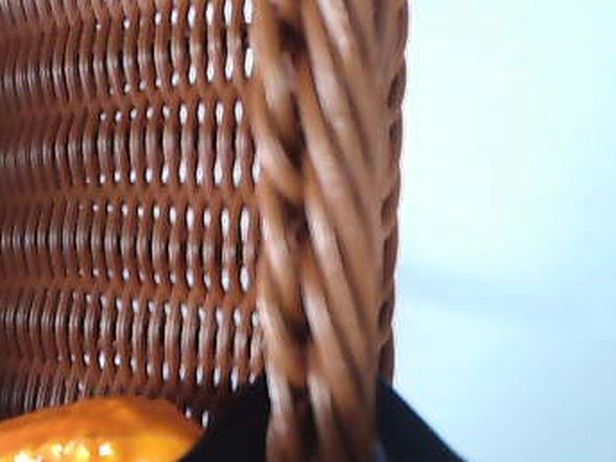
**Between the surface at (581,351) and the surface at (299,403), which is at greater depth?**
The surface at (581,351)

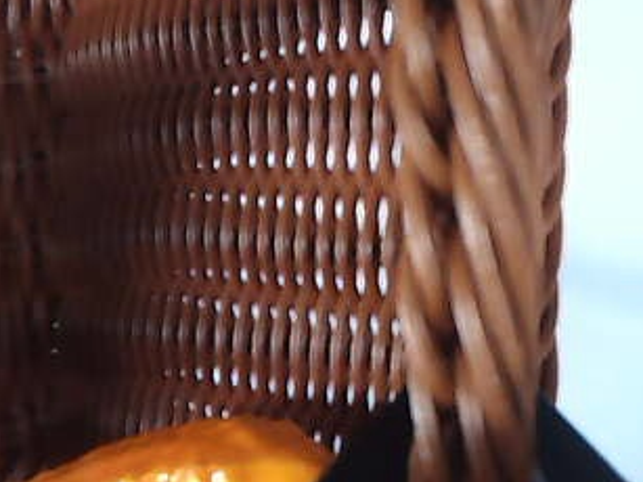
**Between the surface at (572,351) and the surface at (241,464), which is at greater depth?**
The surface at (572,351)

